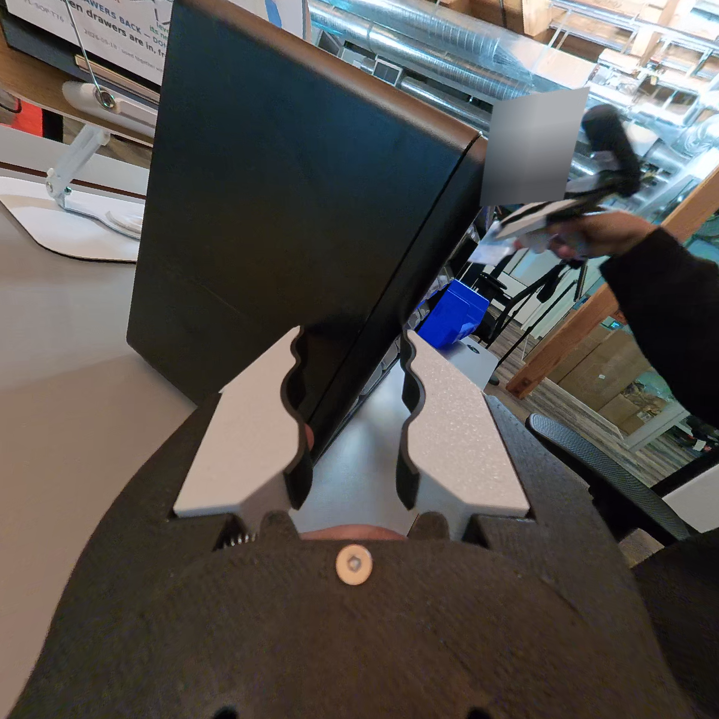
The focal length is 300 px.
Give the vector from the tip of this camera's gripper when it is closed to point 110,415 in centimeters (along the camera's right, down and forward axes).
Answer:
(-15.4, 4.9, 3.4)

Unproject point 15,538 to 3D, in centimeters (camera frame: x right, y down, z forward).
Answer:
(-14.5, 7.6, 12.7)

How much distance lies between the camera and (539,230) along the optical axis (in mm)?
433

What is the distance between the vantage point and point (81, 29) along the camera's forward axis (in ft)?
0.676

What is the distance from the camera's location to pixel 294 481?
7.1 centimetres

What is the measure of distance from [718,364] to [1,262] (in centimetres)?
72.6

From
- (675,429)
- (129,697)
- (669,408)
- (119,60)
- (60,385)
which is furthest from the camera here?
(675,429)

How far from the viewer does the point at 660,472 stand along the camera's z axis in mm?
3183

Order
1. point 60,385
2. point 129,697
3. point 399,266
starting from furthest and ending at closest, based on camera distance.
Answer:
point 60,385, point 399,266, point 129,697

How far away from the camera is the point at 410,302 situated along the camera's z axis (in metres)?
0.136

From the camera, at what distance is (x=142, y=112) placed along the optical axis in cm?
24.1

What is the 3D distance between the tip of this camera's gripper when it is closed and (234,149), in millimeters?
101

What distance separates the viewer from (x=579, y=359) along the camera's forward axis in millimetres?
3865

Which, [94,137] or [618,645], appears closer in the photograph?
[618,645]

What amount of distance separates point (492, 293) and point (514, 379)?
1174mm

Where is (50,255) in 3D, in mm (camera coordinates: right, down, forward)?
(-279, -94, 272)

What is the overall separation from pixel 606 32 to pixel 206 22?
5.582 m

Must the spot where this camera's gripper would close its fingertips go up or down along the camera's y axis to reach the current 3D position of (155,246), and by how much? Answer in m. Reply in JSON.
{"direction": "up", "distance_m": 0.052}

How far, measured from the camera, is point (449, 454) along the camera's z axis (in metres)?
0.074

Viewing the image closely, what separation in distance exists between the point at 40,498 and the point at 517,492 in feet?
0.662

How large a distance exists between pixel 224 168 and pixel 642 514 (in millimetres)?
558

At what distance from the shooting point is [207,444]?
7.6 centimetres

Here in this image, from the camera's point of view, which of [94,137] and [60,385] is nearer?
[60,385]

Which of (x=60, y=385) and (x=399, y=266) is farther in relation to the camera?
(x=60, y=385)

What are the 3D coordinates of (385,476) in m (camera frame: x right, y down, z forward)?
(0.022, 0.100, 0.257)

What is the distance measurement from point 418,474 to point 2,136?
0.688 meters

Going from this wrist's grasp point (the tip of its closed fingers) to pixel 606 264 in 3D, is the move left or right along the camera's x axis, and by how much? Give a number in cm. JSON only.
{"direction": "right", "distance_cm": 35.4}
